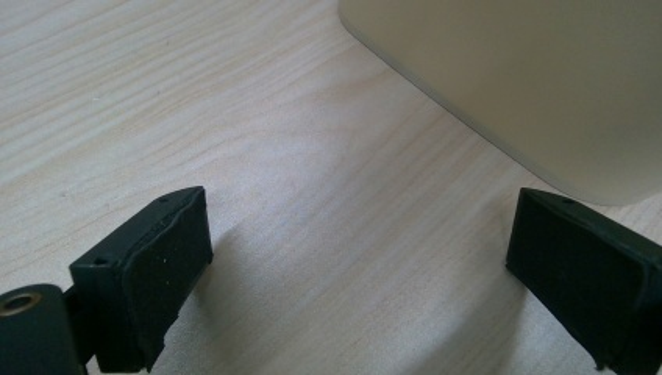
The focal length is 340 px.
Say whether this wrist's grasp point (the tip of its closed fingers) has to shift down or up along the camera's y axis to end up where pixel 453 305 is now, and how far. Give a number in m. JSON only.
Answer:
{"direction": "down", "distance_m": 0.023}

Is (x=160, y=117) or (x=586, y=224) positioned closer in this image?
(x=586, y=224)

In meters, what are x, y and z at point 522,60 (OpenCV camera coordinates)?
(0.051, -0.034, 0.090)

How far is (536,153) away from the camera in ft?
0.343

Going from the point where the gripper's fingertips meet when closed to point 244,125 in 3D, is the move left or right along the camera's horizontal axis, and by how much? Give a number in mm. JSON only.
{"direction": "left", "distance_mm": 39}

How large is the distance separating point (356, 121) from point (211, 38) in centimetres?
6.8

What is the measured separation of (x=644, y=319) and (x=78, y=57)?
178 mm

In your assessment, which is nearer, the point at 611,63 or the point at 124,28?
the point at 611,63

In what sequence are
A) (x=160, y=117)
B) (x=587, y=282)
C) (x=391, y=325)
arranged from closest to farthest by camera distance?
(x=587, y=282), (x=391, y=325), (x=160, y=117)

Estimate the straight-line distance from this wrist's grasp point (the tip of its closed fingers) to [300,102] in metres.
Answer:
0.043

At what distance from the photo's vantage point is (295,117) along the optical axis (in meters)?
0.116

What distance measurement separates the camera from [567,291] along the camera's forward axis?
0.231 feet

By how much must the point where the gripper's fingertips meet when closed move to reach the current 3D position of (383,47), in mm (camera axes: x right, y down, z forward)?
(10, -59, 11)

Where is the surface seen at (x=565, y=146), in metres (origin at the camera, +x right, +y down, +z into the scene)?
(0.067, -0.012, 0.096)

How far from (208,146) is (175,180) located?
0.015m

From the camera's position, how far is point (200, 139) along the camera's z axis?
0.364 ft

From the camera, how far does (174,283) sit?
0.073 metres

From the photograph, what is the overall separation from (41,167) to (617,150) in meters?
0.166

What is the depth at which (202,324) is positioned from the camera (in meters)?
0.084

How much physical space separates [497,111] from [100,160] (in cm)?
12.6

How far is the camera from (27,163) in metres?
0.105

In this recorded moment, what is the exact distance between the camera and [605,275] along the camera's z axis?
63mm

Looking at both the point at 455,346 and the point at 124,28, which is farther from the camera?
the point at 124,28

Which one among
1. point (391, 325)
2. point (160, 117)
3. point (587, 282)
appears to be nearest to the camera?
point (587, 282)

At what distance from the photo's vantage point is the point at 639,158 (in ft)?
0.281

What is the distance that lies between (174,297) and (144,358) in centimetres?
1.5

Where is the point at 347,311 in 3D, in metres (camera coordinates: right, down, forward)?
(0.004, 0.032, 0.088)
